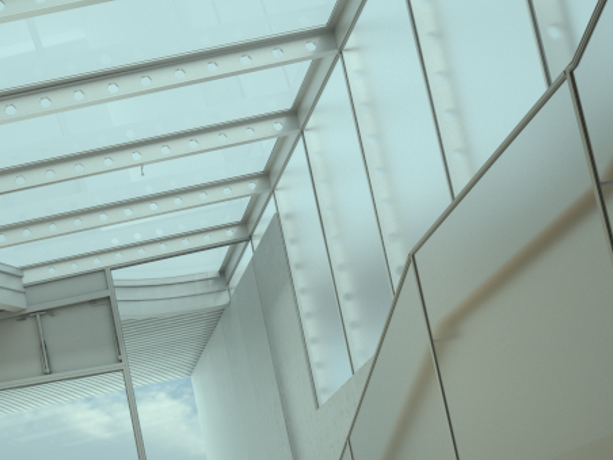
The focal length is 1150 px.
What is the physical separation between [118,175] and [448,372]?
8614 millimetres

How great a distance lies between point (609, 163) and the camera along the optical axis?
331cm

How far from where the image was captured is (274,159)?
13677mm

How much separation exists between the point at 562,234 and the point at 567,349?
346 mm

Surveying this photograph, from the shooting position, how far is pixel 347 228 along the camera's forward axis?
37.0 ft

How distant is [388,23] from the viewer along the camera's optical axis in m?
9.61

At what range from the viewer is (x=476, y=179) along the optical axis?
4.17 meters

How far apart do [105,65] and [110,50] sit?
0.25 metres

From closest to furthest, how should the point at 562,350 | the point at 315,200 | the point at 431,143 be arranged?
the point at 562,350 → the point at 431,143 → the point at 315,200

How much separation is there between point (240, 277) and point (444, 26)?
7.36 metres

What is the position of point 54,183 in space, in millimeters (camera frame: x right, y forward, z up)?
(-2537, 11808, 462)

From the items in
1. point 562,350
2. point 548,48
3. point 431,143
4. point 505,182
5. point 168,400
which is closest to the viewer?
point 562,350

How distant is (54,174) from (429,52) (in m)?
4.52

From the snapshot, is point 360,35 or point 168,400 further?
point 168,400

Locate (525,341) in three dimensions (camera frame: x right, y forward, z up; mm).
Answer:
(717, 3909, -374)

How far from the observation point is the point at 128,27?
32.0 ft

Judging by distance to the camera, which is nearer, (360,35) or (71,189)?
(360,35)

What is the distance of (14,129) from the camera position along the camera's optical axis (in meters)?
10.8

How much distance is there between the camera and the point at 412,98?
9256 millimetres

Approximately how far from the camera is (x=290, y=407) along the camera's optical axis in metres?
14.4

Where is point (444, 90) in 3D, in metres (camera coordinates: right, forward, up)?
(0.94, 8.65, 0.93)

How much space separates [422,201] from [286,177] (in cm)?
420

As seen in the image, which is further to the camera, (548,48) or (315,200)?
(315,200)
